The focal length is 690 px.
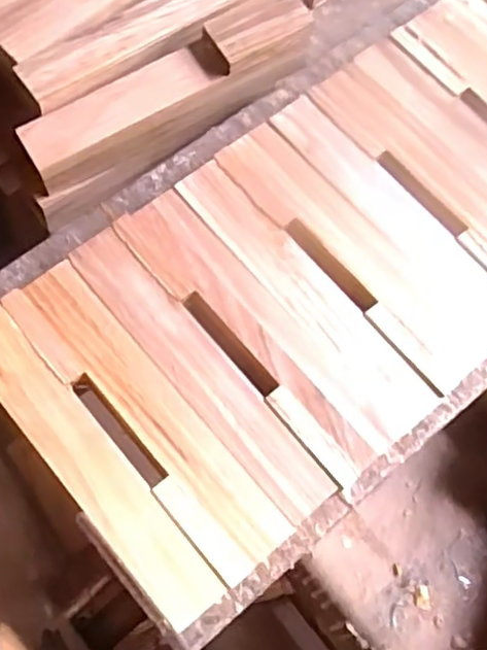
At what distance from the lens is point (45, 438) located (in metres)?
0.453

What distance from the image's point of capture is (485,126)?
0.580 m

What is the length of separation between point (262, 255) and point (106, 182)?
17.7cm

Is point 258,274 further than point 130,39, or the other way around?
point 130,39

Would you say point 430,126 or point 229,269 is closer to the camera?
point 229,269

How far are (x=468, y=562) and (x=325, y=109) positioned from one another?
0.377m

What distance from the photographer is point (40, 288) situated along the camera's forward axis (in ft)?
1.610

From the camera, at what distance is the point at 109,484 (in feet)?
1.461

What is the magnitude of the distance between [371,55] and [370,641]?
0.473m

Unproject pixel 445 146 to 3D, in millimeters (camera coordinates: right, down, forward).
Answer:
(159, -140, 566)

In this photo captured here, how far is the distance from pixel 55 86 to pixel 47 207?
98 mm

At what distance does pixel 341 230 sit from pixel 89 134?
0.704ft

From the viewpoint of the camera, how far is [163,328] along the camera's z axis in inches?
19.42

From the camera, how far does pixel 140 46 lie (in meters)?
0.574

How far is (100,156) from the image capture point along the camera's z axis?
0.569m

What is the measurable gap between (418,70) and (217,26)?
170mm

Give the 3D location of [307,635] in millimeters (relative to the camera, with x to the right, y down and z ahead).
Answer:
(100, 497, 1081)

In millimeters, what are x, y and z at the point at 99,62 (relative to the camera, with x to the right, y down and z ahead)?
(-119, -212, 565)

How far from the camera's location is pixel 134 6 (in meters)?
0.592

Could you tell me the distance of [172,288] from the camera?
1.653 ft
